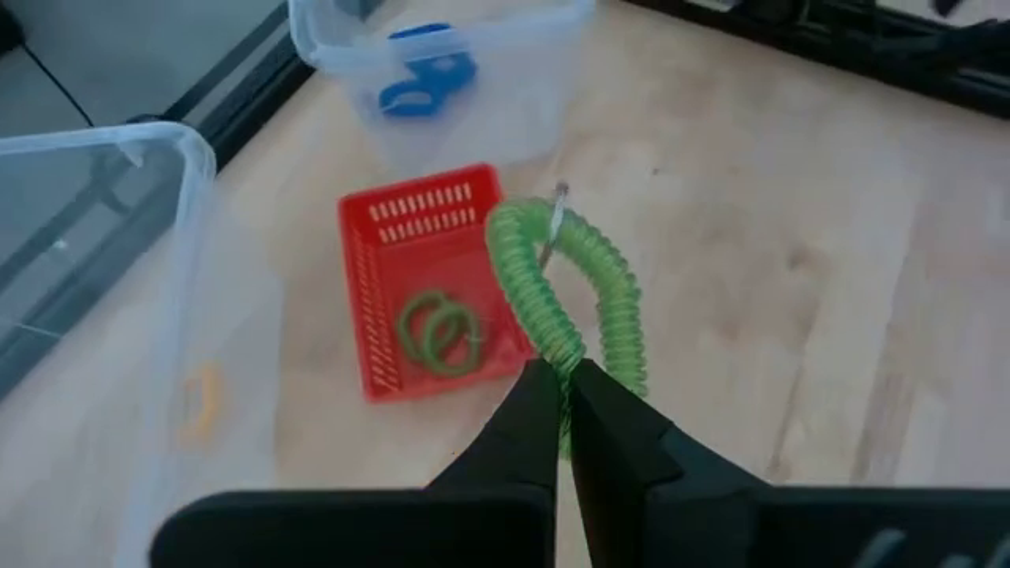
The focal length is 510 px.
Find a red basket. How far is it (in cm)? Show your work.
Position in the image: (412, 221)
Endpoints: (410, 180), (451, 389)
Span in pixels = √((451 − 410)² + (389 − 180)²) = 213 px
True span ≈ 14.8 cm
Distance from the camera = focal length × true span / span in pixels = 510 × 14.8 / 213 = 35.4 cm
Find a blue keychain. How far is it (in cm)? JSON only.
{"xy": [412, 100], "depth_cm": 32.5}
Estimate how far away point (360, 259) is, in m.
0.352
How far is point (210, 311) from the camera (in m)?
0.379
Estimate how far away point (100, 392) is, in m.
0.353
